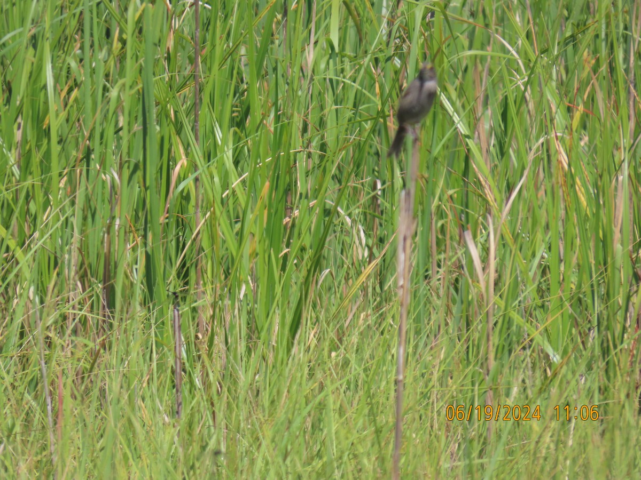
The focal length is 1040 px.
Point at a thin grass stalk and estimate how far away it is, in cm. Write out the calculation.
Location: (45, 385)
Opposite edges: (36, 297), (55, 470)
Apparent size = sqrt((55 - 36)^2 + (470 - 297)^2) = 174 px
Real size ≈ 28.9 cm
Distance from the camera = focal length * real size / apparent size = 1040 * 28.9 / 174 = 172.7 cm
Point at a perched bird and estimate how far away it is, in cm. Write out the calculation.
Location: (414, 105)
Opposite edges: (391, 154), (432, 66)
Apparent size = sqrt((432 - 391)^2 + (154 - 66)^2) = 97 px
Real size ≈ 13.3 cm
Distance from the camera = focal length * real size / apparent size = 1040 * 13.3 / 97 = 142.6 cm
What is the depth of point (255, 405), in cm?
177.6
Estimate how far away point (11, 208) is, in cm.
217.0
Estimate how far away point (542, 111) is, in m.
2.210
